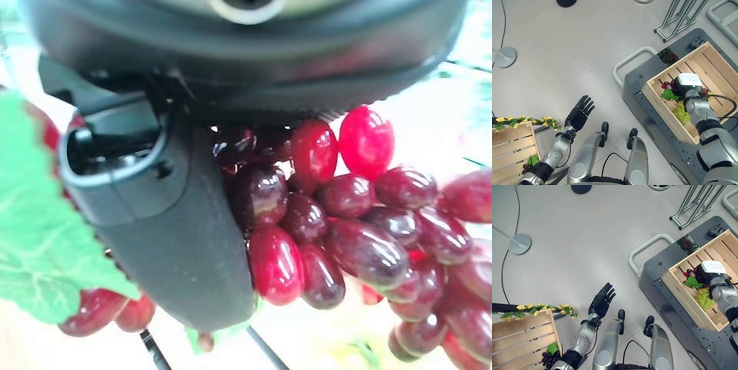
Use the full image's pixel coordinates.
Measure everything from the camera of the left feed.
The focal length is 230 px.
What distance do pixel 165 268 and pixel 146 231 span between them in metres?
0.020

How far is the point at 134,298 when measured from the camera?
0.364 ft

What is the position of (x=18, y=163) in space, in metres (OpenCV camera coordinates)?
(-0.076, -0.010, 0.076)

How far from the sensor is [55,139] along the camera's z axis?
7.6 cm

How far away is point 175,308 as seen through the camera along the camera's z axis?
3.44 inches

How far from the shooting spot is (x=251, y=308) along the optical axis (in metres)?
0.103

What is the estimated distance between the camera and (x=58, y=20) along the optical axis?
0.144 ft

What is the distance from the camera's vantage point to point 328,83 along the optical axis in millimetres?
67

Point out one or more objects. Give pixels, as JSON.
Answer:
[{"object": "red grapes", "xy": [346, 223]}]

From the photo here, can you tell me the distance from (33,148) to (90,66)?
0.043 m

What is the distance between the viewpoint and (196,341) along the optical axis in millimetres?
114

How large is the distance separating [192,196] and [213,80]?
0.112 ft

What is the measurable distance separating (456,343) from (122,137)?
0.168 meters

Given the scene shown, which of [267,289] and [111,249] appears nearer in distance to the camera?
[111,249]

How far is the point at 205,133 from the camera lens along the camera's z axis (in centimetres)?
8.7

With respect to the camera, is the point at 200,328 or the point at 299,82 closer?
the point at 299,82

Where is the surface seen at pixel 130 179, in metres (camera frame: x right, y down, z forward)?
(-0.026, -0.003, 0.052)
